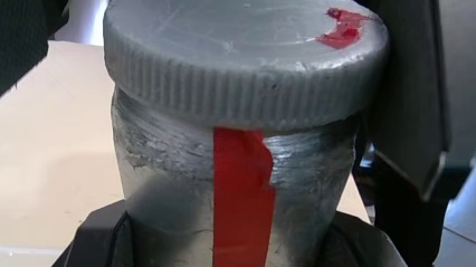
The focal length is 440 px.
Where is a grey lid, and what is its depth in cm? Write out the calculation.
Position in the image: (217, 49)
Opposite edges: (103, 42), (383, 62)
Size in the image = sqrt((383 - 103)^2 + (62 - 42)^2) = 281 px
Actual size ≈ 4.2 cm
Depth = focal length * actual size / size in the image = 440 * 4.2 / 281 = 6.6 cm
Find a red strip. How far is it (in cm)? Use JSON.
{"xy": [245, 194], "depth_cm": 6.7}
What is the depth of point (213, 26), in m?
0.069
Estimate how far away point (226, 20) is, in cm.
7.1
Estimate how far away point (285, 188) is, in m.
0.068
